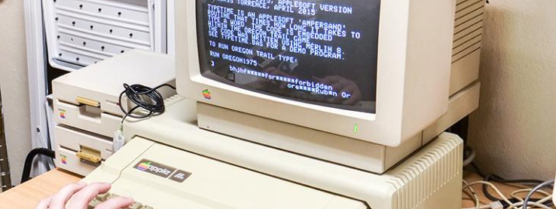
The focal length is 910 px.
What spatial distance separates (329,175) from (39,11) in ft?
3.60

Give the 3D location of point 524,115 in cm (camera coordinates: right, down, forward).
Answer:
(45, 2, 172)

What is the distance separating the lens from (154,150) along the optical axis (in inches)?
59.9

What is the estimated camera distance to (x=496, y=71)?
172 centimetres

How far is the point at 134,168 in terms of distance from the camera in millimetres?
1484

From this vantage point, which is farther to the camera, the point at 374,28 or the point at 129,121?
the point at 129,121

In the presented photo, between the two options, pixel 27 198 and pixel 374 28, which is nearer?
pixel 374 28

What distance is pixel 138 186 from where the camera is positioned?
1446 mm

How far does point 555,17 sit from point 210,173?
2.18 ft

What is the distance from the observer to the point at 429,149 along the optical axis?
1.47m

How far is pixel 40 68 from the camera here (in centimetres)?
224

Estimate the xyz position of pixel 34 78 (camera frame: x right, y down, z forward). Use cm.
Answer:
(-62, -7, 227)

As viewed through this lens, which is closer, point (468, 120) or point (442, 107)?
point (442, 107)

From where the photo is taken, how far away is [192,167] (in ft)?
4.81

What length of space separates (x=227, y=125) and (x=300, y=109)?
169mm

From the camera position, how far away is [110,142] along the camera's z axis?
166 cm

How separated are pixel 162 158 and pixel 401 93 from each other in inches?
16.8

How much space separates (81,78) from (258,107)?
18.0 inches

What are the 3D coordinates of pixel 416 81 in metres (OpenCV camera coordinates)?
(0.20, -0.03, 1.33)

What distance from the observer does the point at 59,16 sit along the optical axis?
2.17m

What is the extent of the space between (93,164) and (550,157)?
84cm
